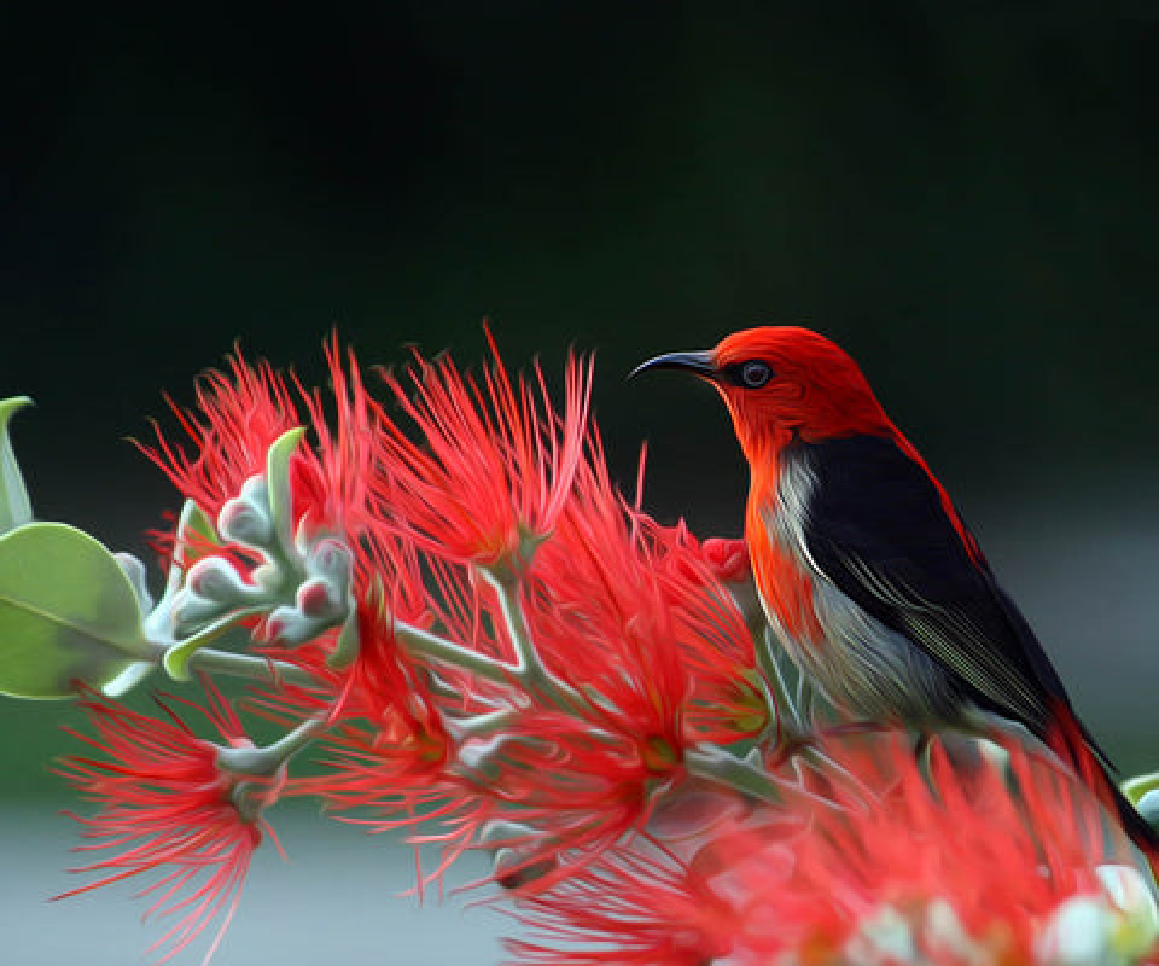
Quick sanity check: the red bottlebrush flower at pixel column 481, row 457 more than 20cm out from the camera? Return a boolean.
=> True
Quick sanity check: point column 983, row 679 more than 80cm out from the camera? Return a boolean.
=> False
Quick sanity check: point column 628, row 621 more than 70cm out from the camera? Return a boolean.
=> False
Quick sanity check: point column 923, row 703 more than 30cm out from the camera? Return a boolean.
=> True
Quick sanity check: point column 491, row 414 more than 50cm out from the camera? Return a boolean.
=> False
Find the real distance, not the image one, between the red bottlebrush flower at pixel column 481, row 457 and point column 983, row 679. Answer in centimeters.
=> 8.6
